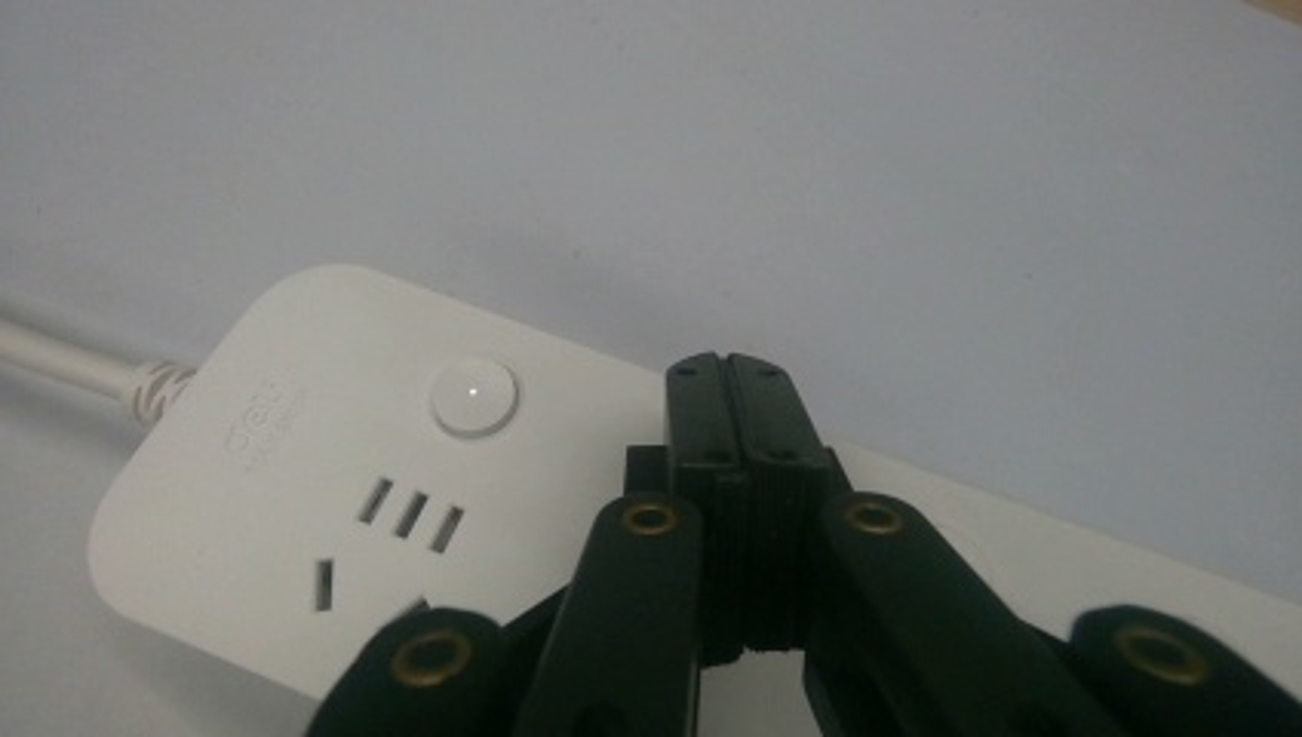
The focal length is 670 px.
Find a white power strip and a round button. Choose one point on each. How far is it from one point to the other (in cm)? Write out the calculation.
White power strip: pixel (308, 492), depth ≈ 10.6 cm
Round button: pixel (474, 397), depth ≈ 11.3 cm
Gap in the image plane ≈ 2.9 cm
Depth gap = 11.3 - 10.6 = 0.7 cm
Total distance = sqrt(gap in the image plane^2 + depth gap^2) = sqrt(2.9^2 + 0.7^2) = 3.0 cm
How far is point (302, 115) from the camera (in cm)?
18.0
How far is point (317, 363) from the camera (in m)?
0.115
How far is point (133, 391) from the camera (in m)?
0.120
